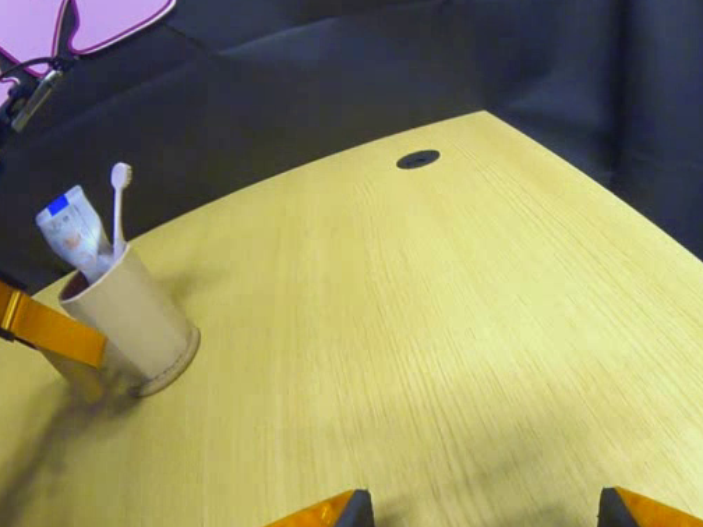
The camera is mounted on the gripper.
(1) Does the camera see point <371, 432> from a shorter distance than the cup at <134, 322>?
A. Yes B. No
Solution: A
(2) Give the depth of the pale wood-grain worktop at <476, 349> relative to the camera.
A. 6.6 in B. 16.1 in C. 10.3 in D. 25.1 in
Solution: C
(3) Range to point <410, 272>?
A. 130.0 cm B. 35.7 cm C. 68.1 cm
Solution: B
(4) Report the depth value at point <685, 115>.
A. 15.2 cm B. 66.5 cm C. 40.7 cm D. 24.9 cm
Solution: C
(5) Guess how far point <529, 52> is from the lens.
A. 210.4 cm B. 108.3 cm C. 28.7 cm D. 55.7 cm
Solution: D
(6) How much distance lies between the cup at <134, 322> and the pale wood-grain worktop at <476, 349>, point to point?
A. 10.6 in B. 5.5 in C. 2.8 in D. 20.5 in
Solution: A
